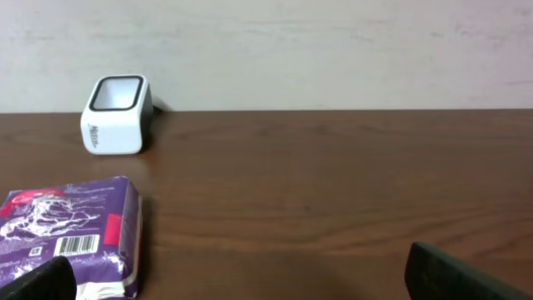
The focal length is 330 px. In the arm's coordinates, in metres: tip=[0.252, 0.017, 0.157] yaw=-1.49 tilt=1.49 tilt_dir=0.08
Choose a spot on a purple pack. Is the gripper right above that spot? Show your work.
Purple pack: pixel (74, 221)
Spot straight below the gripper: below the image
Offset right in the image ≈ -0.139 m
Offset up in the image ≈ 0.153 m
Image right, in the arm's axes = (cos(yaw), sin(yaw)) = (cos(-1.49), sin(-1.49)) = (0.081, -0.997)
Image up, in the arm's axes = (-sin(yaw), cos(yaw)) = (0.997, 0.081)
Move = offset right × image right + offset up × image up = -0.139 × (0.081, -0.997) + 0.153 × (0.997, 0.081) = (0.141, 0.151) m
Target = tip + move = (0.252, 0.017) + (0.141, 0.151) = (0.393, 0.168) m
Length of the move = √(0.141² + 0.151²) = 0.207 m
Lined up (within 0.02 m)? 0.207 ≥ 0.02, so no
